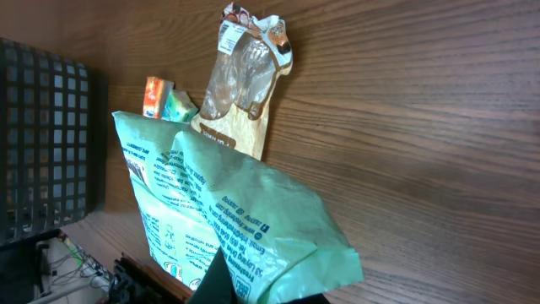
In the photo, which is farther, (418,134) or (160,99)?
(160,99)

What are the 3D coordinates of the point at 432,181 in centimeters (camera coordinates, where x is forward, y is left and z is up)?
(25.8, -15.7, -2.9)

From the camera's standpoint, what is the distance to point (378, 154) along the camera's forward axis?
286 mm

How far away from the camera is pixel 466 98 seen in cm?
24.2

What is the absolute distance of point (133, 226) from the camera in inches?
22.12

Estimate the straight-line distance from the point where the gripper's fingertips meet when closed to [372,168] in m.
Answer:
0.225

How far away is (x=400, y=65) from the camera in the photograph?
272 millimetres

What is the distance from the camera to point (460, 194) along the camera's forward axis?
24.6 centimetres

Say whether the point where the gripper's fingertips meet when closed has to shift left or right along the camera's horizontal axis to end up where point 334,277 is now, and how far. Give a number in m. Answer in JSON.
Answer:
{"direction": "right", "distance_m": 0.017}

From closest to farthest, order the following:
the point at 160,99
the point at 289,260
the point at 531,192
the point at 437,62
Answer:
the point at 289,260 → the point at 531,192 → the point at 437,62 → the point at 160,99

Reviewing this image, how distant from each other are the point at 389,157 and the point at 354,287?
0.149m

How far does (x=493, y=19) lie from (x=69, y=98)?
0.667 m

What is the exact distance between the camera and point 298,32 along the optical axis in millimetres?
337

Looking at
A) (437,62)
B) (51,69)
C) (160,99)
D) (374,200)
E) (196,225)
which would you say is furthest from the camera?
(51,69)

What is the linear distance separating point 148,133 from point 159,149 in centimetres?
1.2

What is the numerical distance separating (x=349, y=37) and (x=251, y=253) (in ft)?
0.961

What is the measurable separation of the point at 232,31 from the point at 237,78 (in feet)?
0.196

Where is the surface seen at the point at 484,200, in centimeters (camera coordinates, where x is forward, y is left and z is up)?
(23.6, -18.9, -4.3)

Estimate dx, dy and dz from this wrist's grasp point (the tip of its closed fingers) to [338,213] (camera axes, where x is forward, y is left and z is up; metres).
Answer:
(0.217, -0.081, -0.036)

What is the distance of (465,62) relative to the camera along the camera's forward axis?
0.795 ft

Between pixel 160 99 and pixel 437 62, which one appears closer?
pixel 437 62

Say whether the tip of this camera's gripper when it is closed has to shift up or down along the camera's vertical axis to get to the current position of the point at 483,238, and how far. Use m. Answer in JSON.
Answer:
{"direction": "down", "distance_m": 0.042}

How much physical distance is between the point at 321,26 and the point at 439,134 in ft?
0.574

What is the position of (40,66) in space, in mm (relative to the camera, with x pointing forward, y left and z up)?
(499, 419, 156)

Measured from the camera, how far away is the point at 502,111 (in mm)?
228

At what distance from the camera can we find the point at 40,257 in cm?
307.4

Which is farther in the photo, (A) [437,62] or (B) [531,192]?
(A) [437,62]
